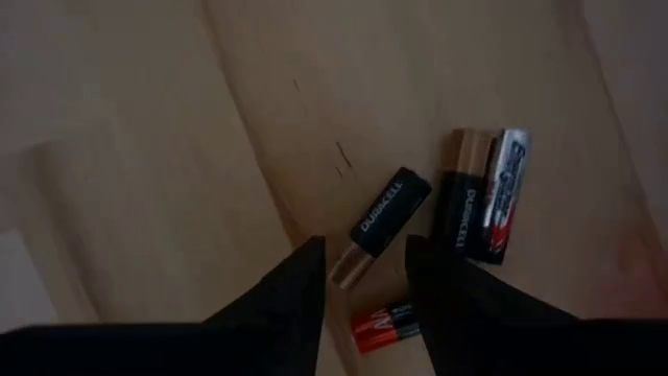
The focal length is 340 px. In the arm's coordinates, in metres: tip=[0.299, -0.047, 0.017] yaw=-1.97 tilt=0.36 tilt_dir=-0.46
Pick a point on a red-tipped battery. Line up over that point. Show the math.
Red-tipped battery: pixel (386, 327)
Spot straight below the gripper: (365, 247)
Error right in the image ≈ 0.008 m
Error up in the image ≈ -0.028 m
Image right, in the arm's axes = (cos(yaw), sin(yaw)) = (cos(-1.97), sin(-1.97)) = (-0.389, -0.921)
Image up, in the arm's axes = (-sin(yaw), cos(yaw)) = (0.921, -0.389)
Move = error right × image right + error up × image up = 0.008 × (-0.389, -0.921) + (-0.028) × (0.921, -0.389) = (-0.029, 0.004) m
Target = tip + move = (0.299, -0.047) + (-0.029, 0.004) = (0.270, -0.043) m
Distance to move = √((-0.029)² + 0.004²) = 0.029 m
Lined up to begin with (within 0.02 m)? 0.029 ≥ 0.02, so no
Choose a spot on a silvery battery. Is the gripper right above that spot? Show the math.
Silvery battery: pixel (506, 166)
Spot straight below the gripper: (365, 247)
Error right in the image ≈ 0.048 m
Error up in the image ≈ 0.027 m
Image right, in the arm's axes = (cos(yaw), sin(yaw)) = (cos(-1.97), sin(-1.97)) = (-0.389, -0.921)
Image up, in the arm's axes = (-sin(yaw), cos(yaw)) = (0.921, -0.389)
Move = error right × image right + error up × image up = 0.048 × (-0.389, -0.921) + 0.027 × (0.921, -0.389) = (0.006, -0.055) m
Target = tip + move = (0.299, -0.047) + (0.006, -0.055) = (0.305, -0.102) m
Distance to move = √(0.006² + (-0.055)²) = 0.055 m
Lined up (within 0.02 m)? 0.055 ≥ 0.02, so no
